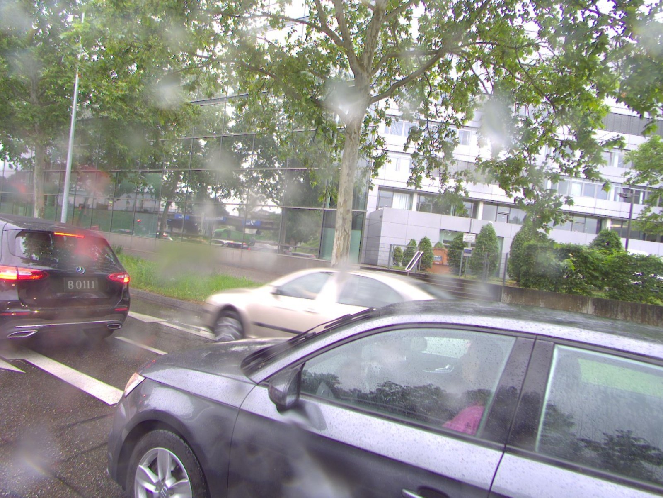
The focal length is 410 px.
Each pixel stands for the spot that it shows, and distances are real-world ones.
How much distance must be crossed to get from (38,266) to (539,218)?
8.81 meters

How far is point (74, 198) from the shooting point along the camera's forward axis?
3192cm

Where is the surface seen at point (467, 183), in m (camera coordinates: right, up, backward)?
(3.88, 1.79, -11.94)

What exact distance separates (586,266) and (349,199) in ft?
34.6

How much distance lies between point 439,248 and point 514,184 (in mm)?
24677

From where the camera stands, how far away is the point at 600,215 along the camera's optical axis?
47.2 m

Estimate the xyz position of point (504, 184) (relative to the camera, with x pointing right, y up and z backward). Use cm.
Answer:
(357, 127, -865)

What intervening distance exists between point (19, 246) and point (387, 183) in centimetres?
4141

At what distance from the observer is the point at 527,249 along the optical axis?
53.5ft

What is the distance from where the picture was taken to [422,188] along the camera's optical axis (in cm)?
1232

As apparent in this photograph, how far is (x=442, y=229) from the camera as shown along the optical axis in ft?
127

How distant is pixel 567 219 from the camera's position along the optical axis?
8798 mm

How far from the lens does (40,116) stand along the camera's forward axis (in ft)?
51.1

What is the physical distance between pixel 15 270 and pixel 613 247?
20.2 meters

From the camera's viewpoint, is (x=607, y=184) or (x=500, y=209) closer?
(x=607, y=184)

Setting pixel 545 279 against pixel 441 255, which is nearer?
pixel 545 279

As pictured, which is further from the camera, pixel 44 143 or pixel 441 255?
pixel 441 255

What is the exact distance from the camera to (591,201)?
46.8 metres

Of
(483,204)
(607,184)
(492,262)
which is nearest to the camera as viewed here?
(607,184)

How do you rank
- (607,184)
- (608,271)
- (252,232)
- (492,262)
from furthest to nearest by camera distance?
(252,232) > (492,262) > (608,271) > (607,184)

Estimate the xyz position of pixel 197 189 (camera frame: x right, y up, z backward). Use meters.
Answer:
(-12.48, 5.34, -37.60)

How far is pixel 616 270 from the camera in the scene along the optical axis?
49.0ft

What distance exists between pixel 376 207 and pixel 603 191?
1398 inches
